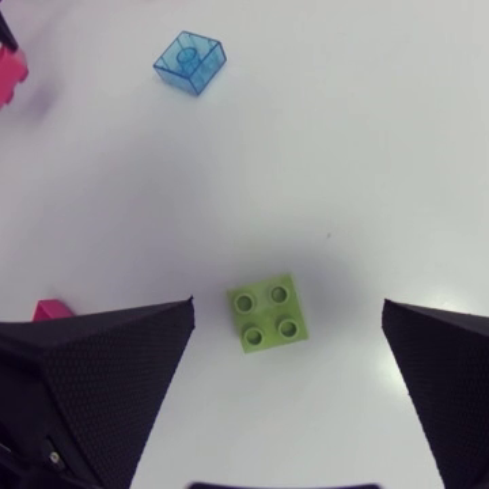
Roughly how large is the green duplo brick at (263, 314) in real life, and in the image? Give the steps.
True size ≈ 3.2 cm
Edge pixels: (233, 323), (299, 304)
Apparent size = sqrt((299 - 233)^2 + (323 - 304)^2) = 69 px
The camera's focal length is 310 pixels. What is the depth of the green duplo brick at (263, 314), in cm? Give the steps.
Depth = focal length * true size / apparent size = 310 * 3.2 / 69 = 14.4 cm
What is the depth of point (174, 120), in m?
0.174
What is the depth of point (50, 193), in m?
0.173
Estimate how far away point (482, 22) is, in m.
0.177
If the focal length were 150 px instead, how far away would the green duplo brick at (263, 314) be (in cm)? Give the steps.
Depth = focal length * true size / apparent size = 150 * 3.2 / 69 = 7.0 cm
